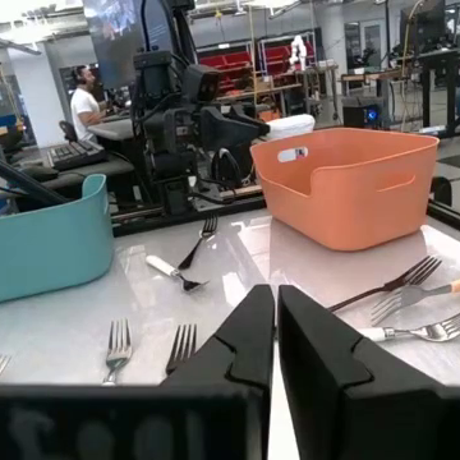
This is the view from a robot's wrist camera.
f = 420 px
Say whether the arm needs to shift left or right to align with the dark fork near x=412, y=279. From what I can see, right.
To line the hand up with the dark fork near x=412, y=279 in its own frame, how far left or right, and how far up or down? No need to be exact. Shift 18 cm right and 15 cm down.
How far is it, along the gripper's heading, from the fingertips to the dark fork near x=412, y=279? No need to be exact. 30 cm along the approach axis.
